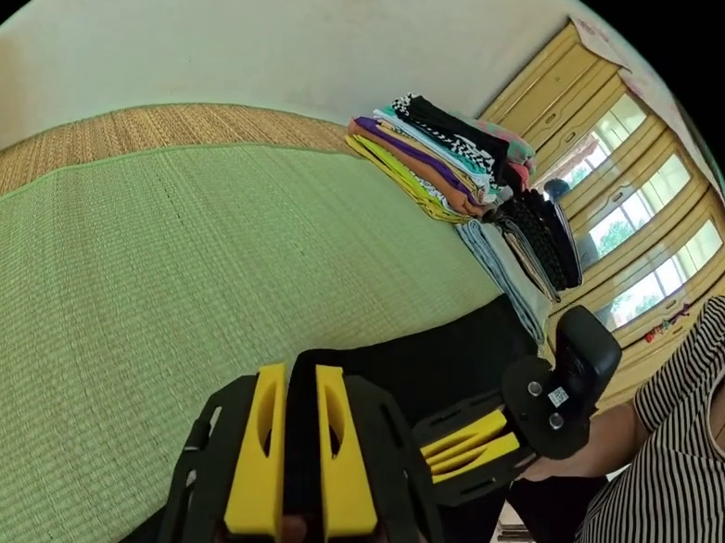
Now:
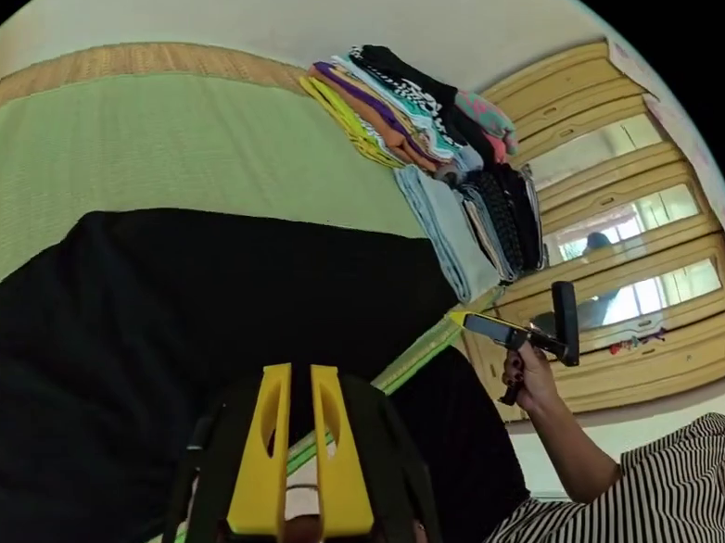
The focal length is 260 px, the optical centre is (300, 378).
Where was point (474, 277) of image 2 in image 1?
[537, 312]
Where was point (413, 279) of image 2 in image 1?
[511, 342]
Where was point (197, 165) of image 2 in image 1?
[346, 268]
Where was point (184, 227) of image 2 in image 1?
[379, 350]
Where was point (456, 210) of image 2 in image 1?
[506, 248]
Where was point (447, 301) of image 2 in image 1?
[530, 350]
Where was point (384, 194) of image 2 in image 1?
[463, 257]
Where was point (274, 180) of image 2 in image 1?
[405, 273]
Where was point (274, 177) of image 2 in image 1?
[403, 270]
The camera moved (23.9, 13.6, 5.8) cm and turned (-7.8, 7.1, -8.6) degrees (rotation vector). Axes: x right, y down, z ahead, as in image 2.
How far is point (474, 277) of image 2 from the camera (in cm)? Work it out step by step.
Same point in image 1: (537, 312)
Lens distortion: too large to triangulate
Estimated depth ≈ 76.0 cm
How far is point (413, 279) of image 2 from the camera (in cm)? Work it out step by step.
Same point in image 1: (511, 342)
Lens distortion: too large to triangulate
Estimated depth ≈ 54.9 cm
